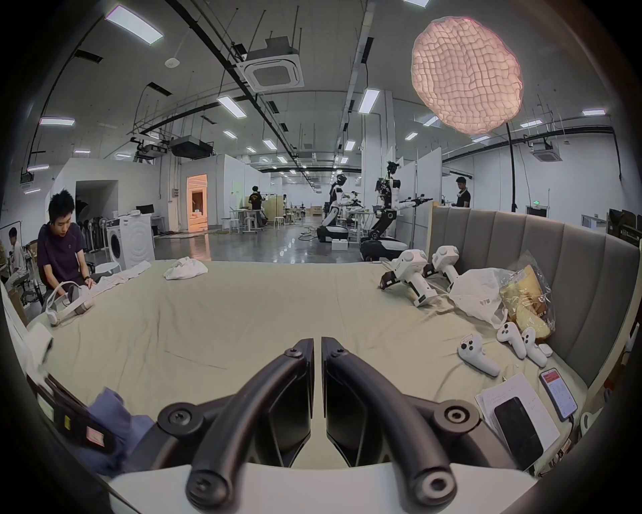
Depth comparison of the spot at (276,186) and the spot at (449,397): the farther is the spot at (276,186).
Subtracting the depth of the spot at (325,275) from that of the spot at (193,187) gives 5.35 m.
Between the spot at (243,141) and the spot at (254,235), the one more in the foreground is the spot at (254,235).
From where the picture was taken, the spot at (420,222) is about 3.00 m away.
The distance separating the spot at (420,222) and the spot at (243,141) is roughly 7.24 m.
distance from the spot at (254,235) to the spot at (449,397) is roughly 5.47 m
